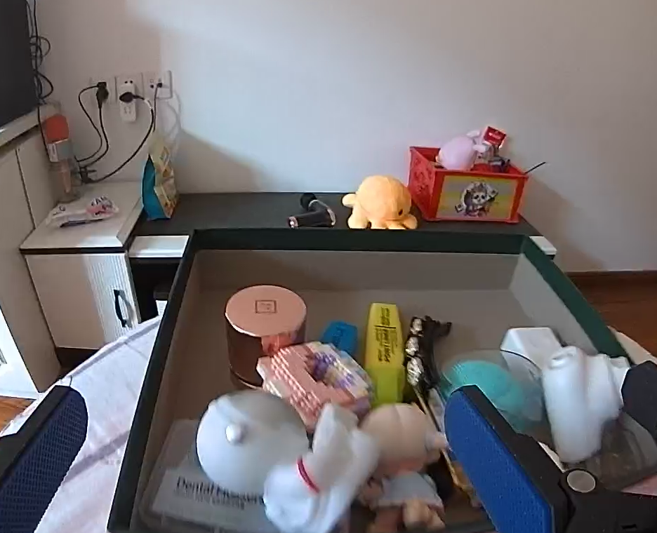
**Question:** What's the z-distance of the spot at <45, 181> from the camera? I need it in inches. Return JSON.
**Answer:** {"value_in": 40.3}

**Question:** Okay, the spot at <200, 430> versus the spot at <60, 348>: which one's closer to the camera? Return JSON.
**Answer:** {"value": "spot at <200, 430>"}

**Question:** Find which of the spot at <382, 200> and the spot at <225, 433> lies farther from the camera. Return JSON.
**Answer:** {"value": "spot at <382, 200>"}

